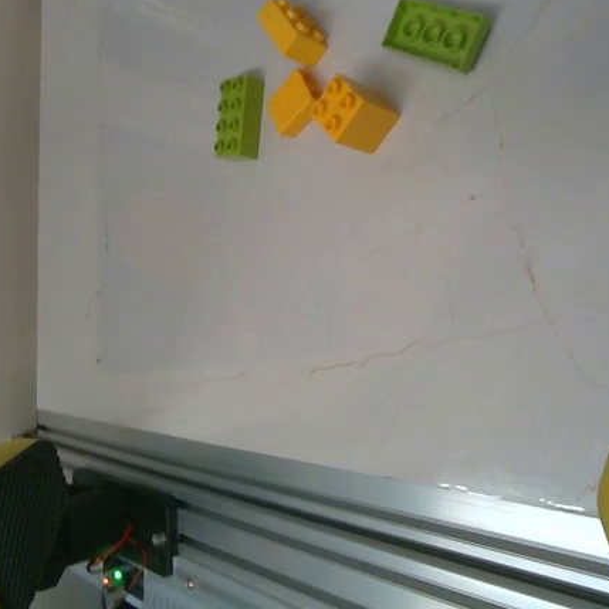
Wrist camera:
Ignoring sideways offset, the orange-yellow lego seen at x=354, y=112 is ahead of the fingertips along the gripper's axis by 26.8 cm.
The lateral correction needed for the orange-yellow lego seen at x=354, y=112 is to the right.
Lining the jaws up with the orange-yellow brick seen at x=293, y=98 requires a translation of 2.5 cm to the left and 0.1 cm up.
Relative to the jaws, the side-to-side position of the green brick seen at x=445, y=34 is 6.7 cm to the right.
On the wrist cam picture, the orange-yellow lego seen at x=354, y=112 is away from where the fingers aim, vertically, by 0.6 cm up.
The orange-yellow brick seen at x=293, y=98 has a depth from the camera of 40.0 cm.
To point straight at the green brick seen at x=445, y=34, the robot's hand shifts in its camera picture up.
